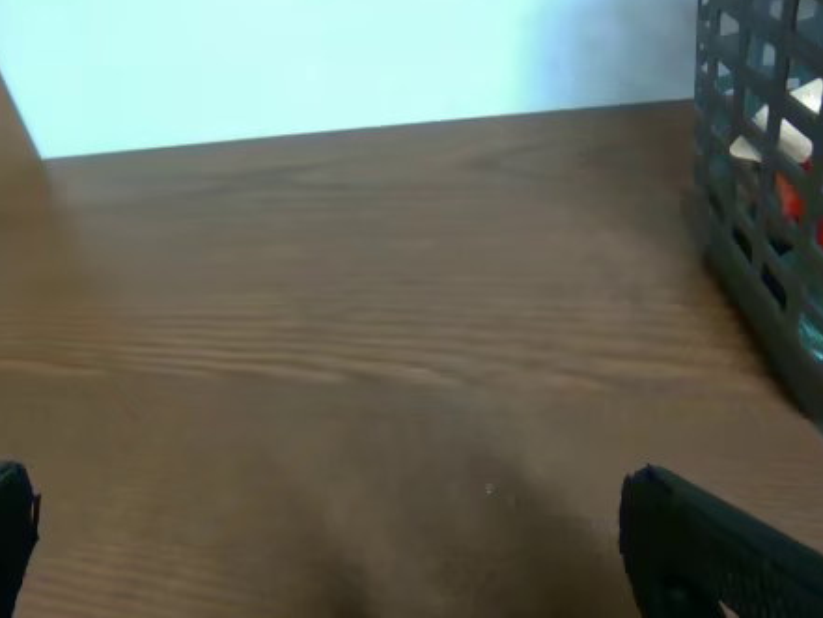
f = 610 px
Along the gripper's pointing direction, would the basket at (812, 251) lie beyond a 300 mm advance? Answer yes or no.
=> no
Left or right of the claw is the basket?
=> right
